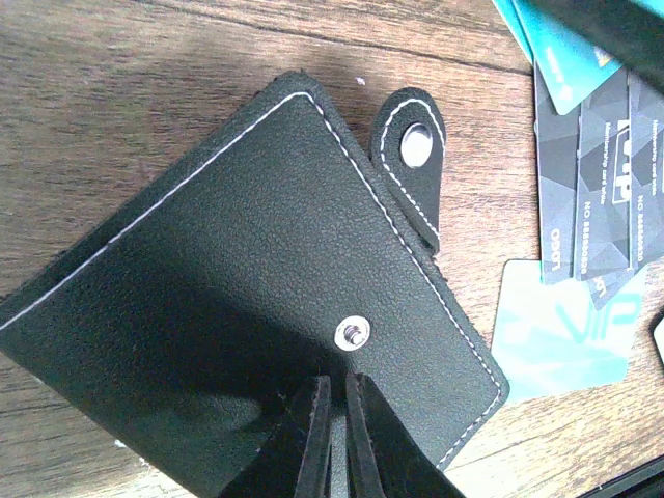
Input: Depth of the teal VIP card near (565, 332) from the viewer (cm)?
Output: Around 15.8 cm.
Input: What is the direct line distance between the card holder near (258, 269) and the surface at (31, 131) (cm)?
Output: Around 5.2 cm.
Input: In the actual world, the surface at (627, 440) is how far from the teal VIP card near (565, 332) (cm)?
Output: Around 8.7 cm.
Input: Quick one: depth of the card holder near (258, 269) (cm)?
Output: Around 8.0 cm.
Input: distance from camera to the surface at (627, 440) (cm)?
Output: Around 19.5 cm.
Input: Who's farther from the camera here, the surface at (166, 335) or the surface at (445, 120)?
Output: The surface at (445, 120).
